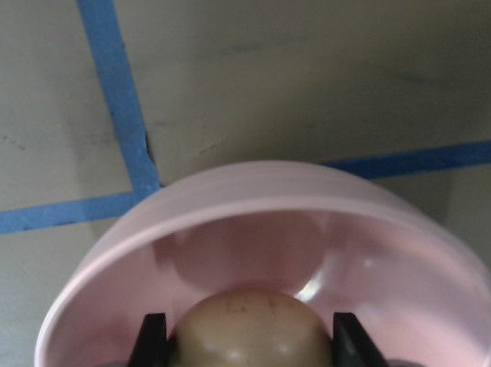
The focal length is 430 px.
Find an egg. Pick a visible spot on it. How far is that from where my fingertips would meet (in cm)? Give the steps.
Where the fingertips would meet: at (248, 335), depth ≈ 16.0 cm
Egg: at (248, 346), depth ≈ 13.1 cm
Ahead = object depth − fingertip depth = 13.1 − 16.0 = -2.9 cm
Right of the fingertips ≈ -0.2 cm
Down from the fingertips ≈ -0.7 cm
Straight-line distance = √(ahead² + right² + down²) = √((-2.9)² + (-0.2)² + (-0.7)²) = 3.0 cm
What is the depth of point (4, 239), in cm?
16.3
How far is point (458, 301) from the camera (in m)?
0.13
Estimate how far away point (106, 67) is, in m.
0.13
